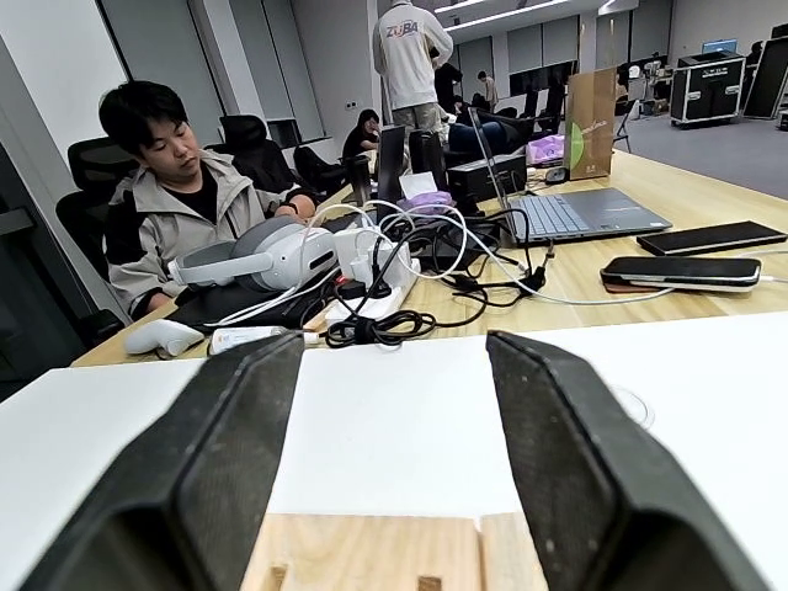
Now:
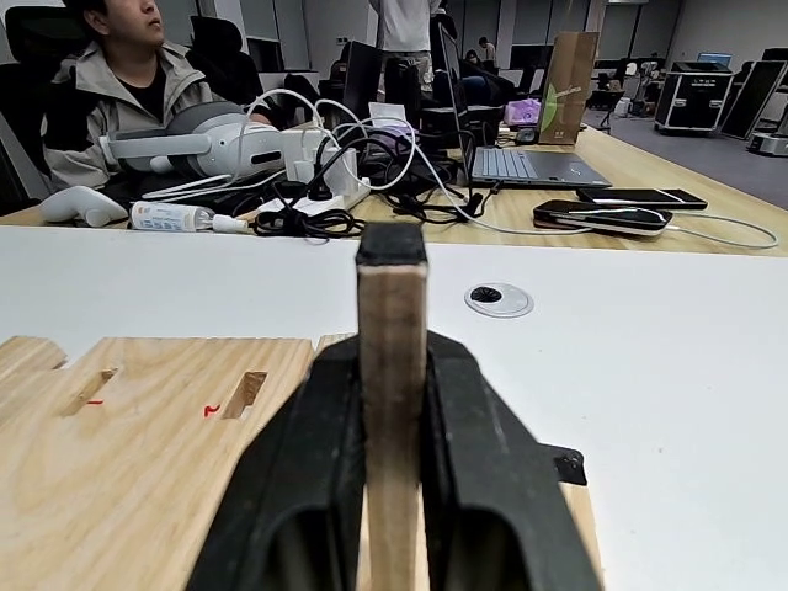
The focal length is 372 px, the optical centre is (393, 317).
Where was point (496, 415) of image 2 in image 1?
on the gripper
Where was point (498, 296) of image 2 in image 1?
hidden
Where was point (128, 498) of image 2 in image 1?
out of view
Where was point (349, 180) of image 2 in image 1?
[403, 271]
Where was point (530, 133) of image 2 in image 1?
[559, 172]
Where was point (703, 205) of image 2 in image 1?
[783, 237]
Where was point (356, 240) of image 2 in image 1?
[430, 341]
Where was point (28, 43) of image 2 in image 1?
[88, 173]
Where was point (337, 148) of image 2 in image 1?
[392, 245]
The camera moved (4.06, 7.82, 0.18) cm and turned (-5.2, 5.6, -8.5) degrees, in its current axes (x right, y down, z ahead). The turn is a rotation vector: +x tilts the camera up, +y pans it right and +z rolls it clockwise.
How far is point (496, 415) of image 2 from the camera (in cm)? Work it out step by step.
Match in image 1: it moves with the camera, so can't triangulate
Depth ~ 6.5 cm
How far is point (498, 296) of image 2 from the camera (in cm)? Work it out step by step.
Match in image 1: hidden, so can't triangulate
Depth ~ 31.3 cm
